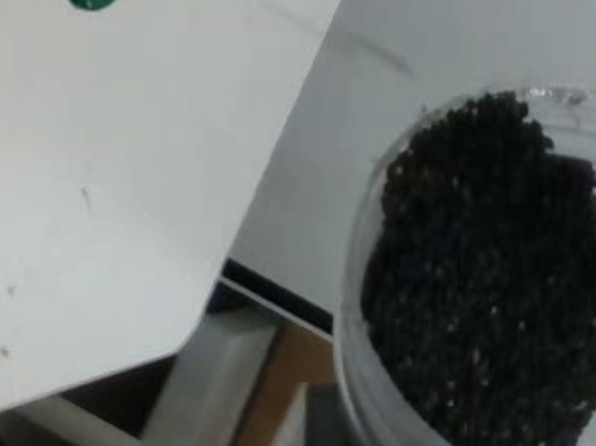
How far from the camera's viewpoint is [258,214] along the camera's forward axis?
124.8cm

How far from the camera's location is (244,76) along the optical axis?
0.832 metres

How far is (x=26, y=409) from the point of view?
139.3 cm

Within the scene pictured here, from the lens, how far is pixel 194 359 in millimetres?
1393

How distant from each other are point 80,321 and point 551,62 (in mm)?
536

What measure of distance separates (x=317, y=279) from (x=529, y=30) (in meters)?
0.327

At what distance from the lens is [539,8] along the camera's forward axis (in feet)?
3.610

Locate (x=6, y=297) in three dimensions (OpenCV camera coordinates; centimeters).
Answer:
(-16.4, 4.3, 68.7)

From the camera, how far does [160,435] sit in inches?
55.96

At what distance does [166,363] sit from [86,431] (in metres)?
0.153

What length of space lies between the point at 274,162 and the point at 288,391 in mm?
398

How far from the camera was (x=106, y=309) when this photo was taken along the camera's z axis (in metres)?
0.811

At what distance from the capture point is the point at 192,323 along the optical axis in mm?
967

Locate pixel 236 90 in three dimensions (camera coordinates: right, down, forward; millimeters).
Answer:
(-42, -91, 832)

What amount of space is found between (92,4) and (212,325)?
3.252 ft

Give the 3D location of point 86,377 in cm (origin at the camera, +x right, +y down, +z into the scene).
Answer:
(-14.6, 10.7, 83.6)

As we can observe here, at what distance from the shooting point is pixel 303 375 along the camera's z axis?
1506mm

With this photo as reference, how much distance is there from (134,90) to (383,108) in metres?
0.504
